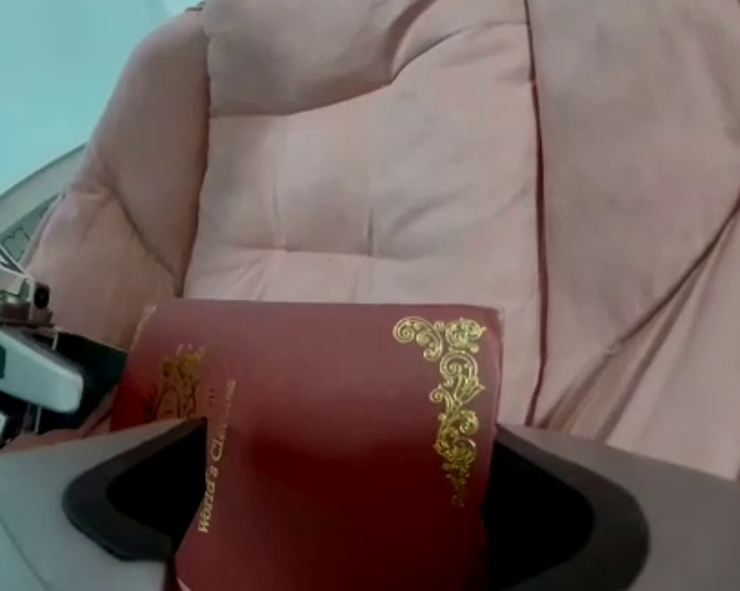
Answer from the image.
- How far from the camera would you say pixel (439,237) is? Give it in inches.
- 6 inches
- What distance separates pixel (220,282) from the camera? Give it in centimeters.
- 25 centimeters
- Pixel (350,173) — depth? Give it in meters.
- 0.19 meters
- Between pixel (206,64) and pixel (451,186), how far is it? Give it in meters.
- 0.34 meters
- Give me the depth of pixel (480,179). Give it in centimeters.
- 14 centimeters
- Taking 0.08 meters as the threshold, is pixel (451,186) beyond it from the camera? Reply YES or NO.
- YES
